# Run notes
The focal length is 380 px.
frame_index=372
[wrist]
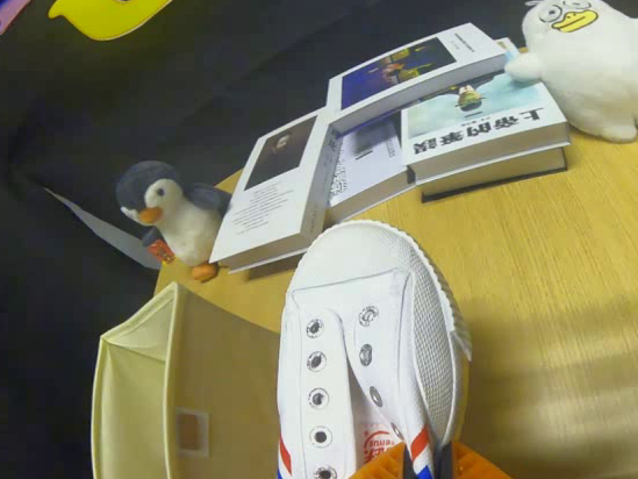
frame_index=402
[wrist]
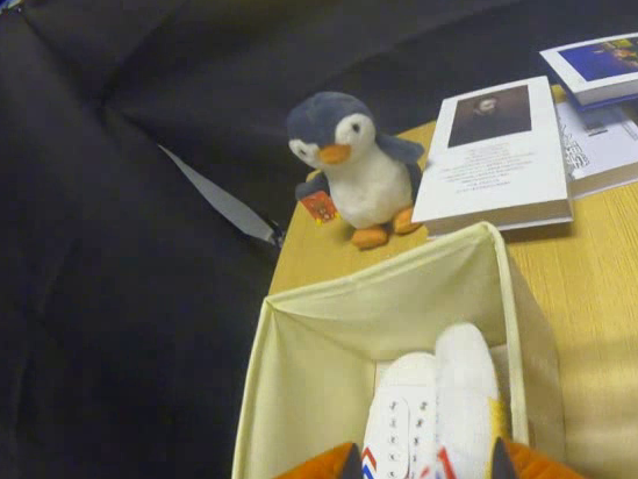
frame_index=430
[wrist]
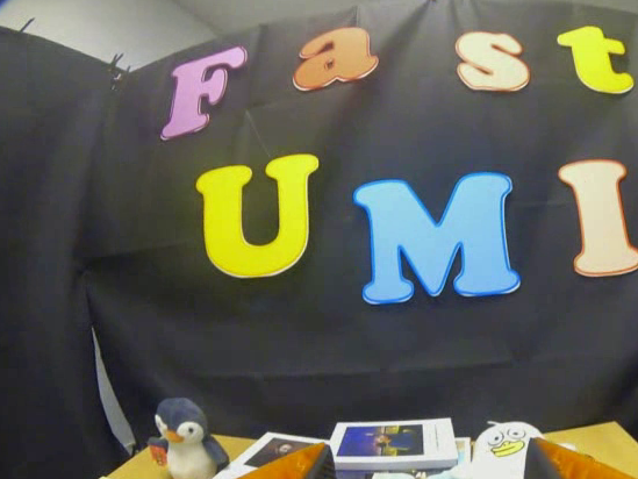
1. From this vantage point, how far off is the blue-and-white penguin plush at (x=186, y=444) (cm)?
61.0
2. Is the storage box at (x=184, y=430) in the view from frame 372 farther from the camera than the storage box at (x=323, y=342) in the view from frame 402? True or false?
False
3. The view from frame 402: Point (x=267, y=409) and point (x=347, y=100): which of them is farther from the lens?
point (x=347, y=100)
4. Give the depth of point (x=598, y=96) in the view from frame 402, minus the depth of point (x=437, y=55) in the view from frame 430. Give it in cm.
-55.4
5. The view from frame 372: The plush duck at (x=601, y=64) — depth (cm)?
25.4
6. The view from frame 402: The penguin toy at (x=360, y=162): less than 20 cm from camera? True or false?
False
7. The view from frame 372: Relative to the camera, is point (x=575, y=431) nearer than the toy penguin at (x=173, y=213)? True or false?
True
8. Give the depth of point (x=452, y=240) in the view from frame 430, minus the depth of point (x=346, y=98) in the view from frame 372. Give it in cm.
32.9
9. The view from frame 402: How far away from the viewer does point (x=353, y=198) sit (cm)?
50.4
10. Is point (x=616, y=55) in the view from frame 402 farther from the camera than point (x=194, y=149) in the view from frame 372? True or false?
False
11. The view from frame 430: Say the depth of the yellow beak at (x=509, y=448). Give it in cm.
42.9
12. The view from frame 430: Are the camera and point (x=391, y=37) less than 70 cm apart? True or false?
False
